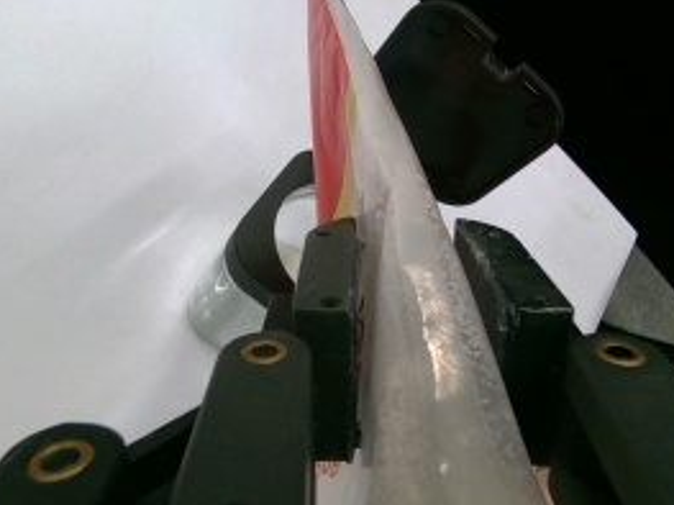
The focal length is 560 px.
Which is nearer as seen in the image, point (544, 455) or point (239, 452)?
point (239, 452)

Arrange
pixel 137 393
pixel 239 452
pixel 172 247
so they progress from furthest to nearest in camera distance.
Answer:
1. pixel 172 247
2. pixel 137 393
3. pixel 239 452

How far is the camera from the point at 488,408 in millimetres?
70

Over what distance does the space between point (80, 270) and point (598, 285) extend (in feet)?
1.177

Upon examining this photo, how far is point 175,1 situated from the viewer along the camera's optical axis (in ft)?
1.132

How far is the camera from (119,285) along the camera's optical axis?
0.865 feet

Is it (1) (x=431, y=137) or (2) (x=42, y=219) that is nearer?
(1) (x=431, y=137)

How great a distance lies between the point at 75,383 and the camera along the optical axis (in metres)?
0.239

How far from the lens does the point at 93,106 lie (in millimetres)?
294

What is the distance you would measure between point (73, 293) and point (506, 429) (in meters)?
0.231

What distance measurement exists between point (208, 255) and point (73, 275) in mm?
65

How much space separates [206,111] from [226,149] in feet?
0.086

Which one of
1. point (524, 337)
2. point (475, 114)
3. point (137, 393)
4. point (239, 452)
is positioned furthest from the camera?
point (137, 393)

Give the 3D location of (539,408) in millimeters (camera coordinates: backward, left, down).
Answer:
(-82, -30, 23)

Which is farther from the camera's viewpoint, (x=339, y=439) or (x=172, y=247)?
(x=172, y=247)

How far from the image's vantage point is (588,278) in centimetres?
41.9

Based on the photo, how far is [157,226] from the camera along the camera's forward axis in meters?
0.284

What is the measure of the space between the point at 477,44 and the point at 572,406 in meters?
0.156

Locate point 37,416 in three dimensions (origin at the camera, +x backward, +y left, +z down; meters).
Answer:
(-0.228, 0.122, 0.067)

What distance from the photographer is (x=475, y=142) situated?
0.220 metres

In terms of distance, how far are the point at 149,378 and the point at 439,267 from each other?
20.3 centimetres

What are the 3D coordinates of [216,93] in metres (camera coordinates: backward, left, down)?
(-0.332, 0.071, -0.094)

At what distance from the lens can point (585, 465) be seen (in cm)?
7.1
